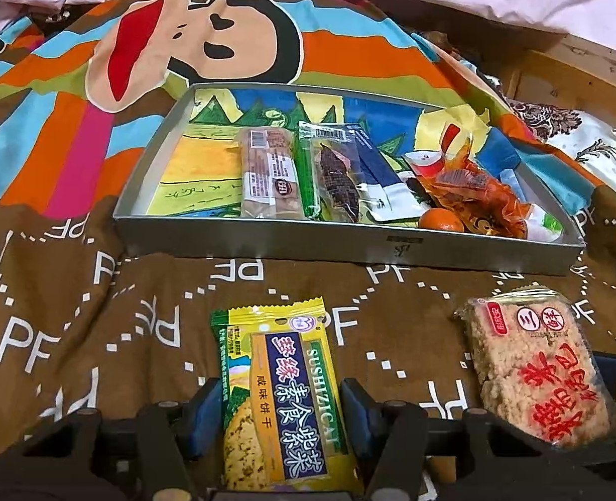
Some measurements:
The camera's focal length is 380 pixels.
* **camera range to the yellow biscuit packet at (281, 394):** 0.14 m
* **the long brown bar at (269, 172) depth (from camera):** 0.26 m
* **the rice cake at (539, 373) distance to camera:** 0.15 m
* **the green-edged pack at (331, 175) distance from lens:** 0.29 m
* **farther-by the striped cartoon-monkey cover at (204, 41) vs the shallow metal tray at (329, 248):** 0.20 m
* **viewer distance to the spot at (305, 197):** 0.27 m
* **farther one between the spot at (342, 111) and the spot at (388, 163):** the spot at (342, 111)
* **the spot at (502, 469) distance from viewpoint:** 0.06 m
